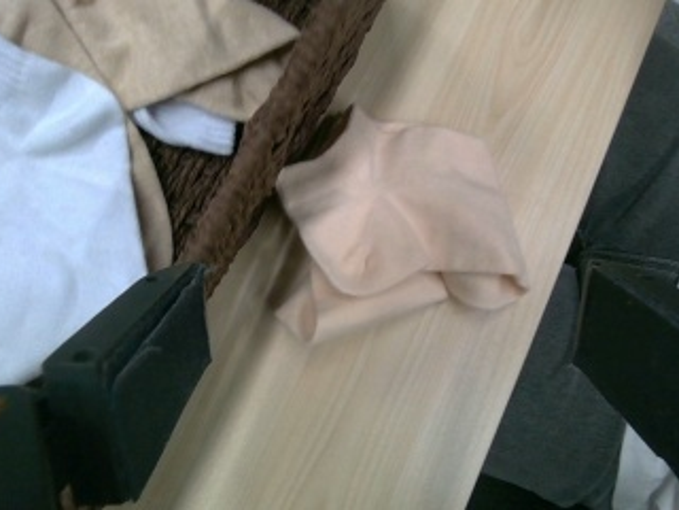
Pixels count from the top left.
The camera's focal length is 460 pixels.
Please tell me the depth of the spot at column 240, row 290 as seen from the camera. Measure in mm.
228 mm

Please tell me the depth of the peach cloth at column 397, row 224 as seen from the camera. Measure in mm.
218 mm

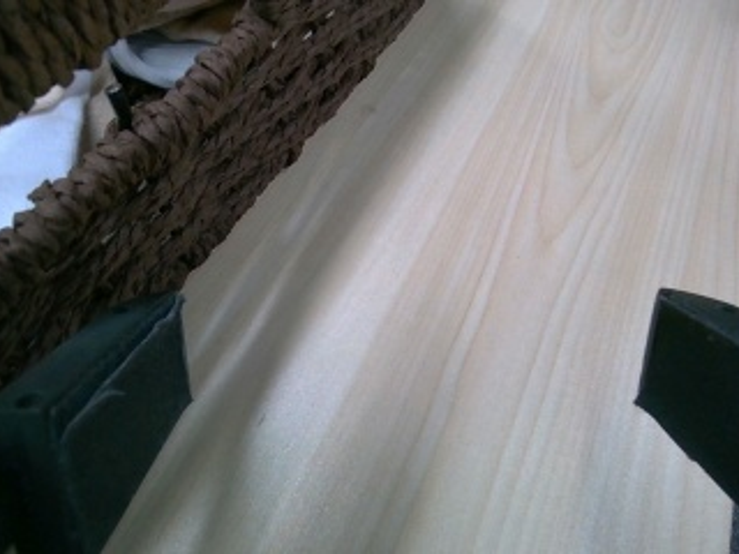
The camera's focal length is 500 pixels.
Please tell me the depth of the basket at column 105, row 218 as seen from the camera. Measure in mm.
96 mm

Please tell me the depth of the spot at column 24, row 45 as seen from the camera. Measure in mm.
60 mm

